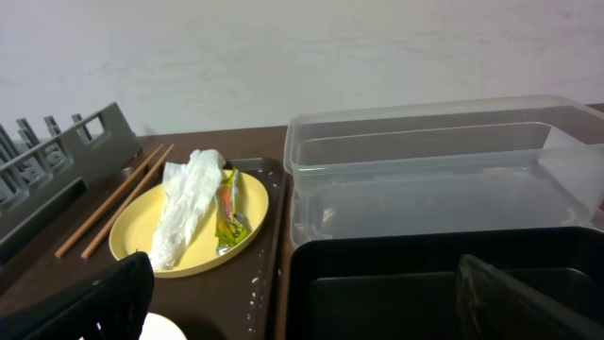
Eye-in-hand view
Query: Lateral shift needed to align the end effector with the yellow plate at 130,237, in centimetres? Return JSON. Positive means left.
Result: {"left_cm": 20.0}
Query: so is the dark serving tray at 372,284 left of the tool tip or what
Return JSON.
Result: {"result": false}
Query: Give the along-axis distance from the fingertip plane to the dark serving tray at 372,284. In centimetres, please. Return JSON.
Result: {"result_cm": 13.9}
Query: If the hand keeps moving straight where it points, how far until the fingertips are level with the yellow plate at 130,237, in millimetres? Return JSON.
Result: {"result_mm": 219}
